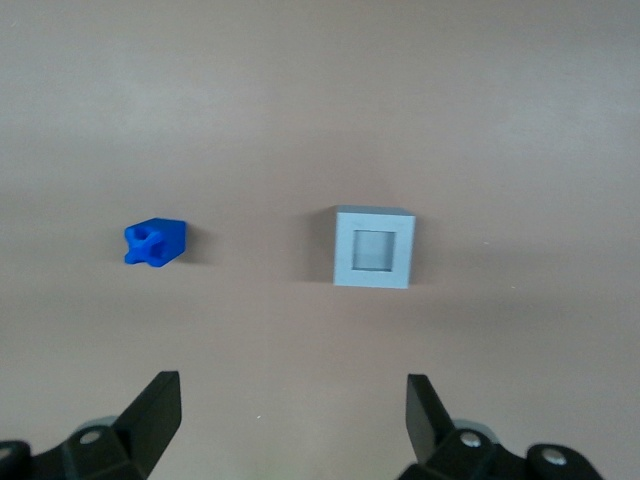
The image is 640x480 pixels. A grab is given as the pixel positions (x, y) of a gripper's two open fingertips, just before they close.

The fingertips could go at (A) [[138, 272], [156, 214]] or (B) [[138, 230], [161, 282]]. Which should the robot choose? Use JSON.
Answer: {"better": "A", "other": "finger_hits_object"}

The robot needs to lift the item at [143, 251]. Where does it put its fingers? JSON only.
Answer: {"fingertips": [[131, 219], [169, 268]]}

